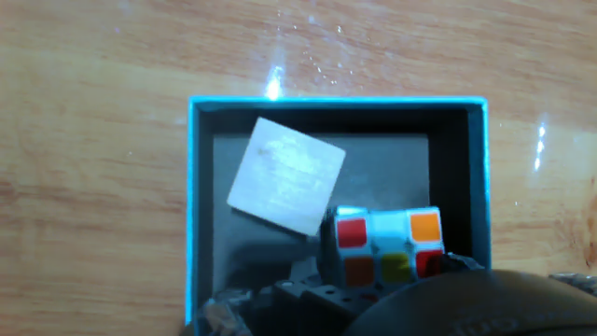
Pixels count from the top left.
Operator: I'd like to know which is nearer the camera: the spot at x=459, y=35 or the spot at x=305, y=192.
Robot: The spot at x=305, y=192.
Operator: what depth is the spot at x=19, y=296 at
(in centimetres)
Robot: Around 24.8 centimeters.
Operator: How far off is the spot at x=409, y=69 from whoever took this picture (centimetres)?
Robot: Around 28.1 centimeters.
Operator: Can you tell how far the spot at x=274, y=34 is from the camera (centimetres)?
Robot: Around 27.1 centimeters.
Operator: Is the camera more than 10 centimeters away from the spot at x=169, y=260?
Robot: Yes.
Operator: From the camera's point of view, is the spot at x=38, y=146 more than 10 centimeters away?
Robot: Yes.
